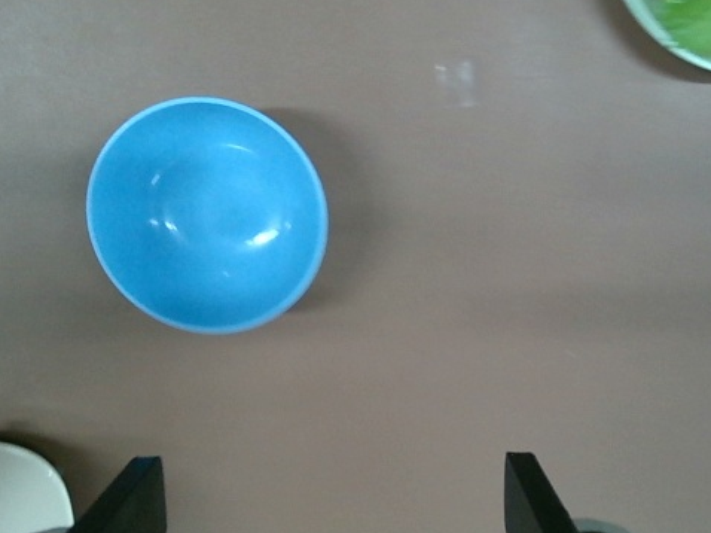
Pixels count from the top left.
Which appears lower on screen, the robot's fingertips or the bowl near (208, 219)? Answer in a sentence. The robot's fingertips are lower in the picture.
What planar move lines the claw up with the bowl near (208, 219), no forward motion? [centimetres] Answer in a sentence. Centering the claw on the bowl near (208, 219) means moving it 9.6 centimetres left and 6.2 centimetres up.
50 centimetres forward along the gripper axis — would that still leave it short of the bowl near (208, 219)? No
